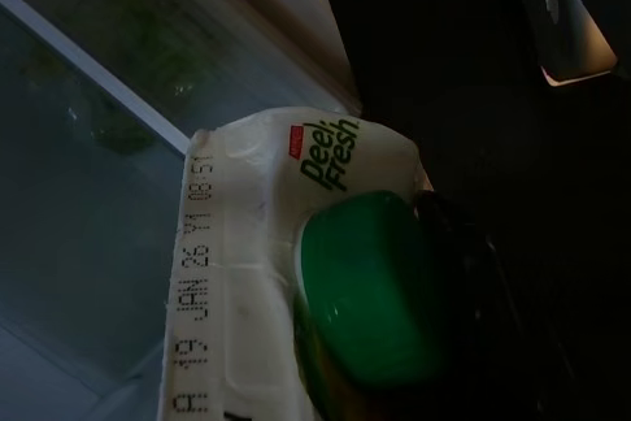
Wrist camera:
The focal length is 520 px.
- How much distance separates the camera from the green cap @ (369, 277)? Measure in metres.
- 0.066 m
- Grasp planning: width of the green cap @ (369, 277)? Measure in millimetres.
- 18 mm
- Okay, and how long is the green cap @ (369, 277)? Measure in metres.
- 0.025 m
